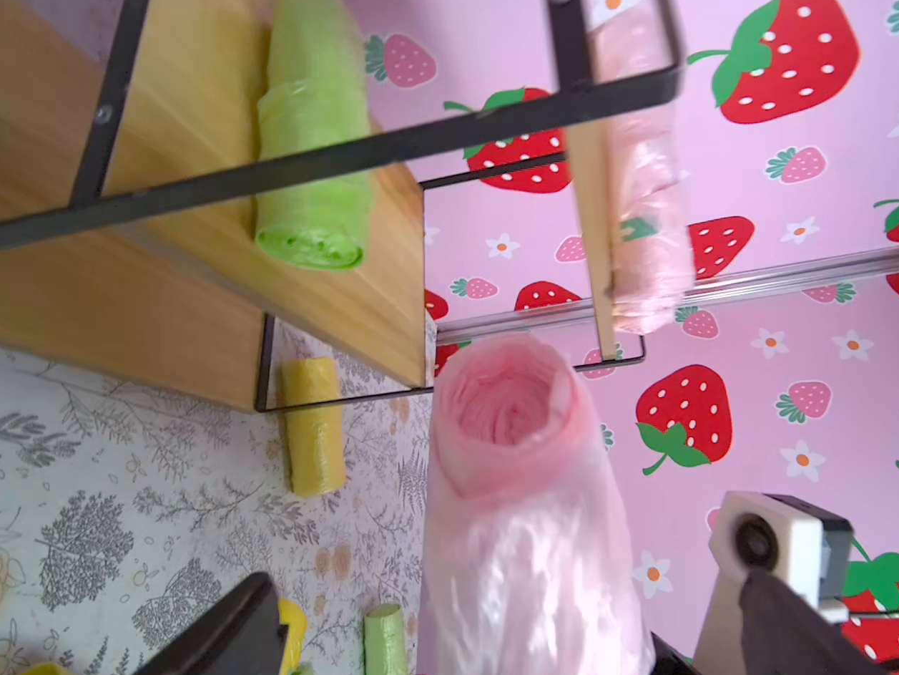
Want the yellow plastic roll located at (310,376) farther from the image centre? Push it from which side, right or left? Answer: right
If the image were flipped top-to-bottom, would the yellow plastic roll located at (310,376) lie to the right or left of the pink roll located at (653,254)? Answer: left
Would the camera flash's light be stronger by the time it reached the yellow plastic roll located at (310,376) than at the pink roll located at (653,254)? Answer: no
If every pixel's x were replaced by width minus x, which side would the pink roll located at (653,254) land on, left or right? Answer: left
